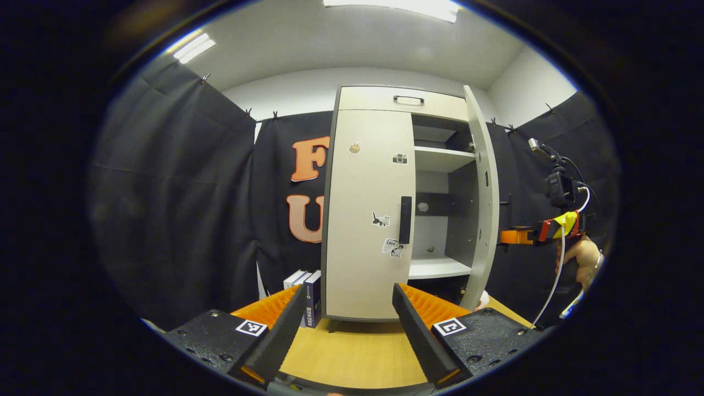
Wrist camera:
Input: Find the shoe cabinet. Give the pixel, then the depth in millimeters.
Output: [363, 219], 514 millimetres
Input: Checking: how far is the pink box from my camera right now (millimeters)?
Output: There isn't a pink box in this view.
